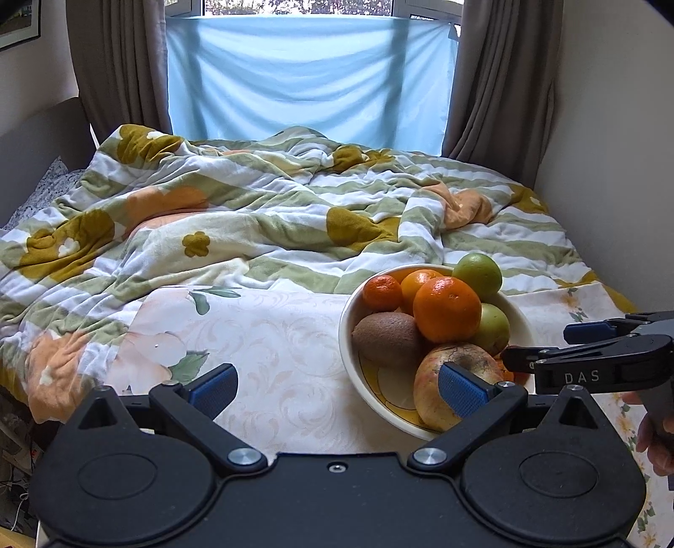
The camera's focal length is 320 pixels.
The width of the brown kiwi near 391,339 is 63 millimeters.
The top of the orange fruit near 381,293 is 52 millimeters above the table.
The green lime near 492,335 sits 255 millimeters from the camera.
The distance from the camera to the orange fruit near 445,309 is 230 millimeters.
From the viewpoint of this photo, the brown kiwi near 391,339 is 252 millimeters away.
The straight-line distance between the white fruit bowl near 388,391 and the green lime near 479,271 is 143 millimeters.
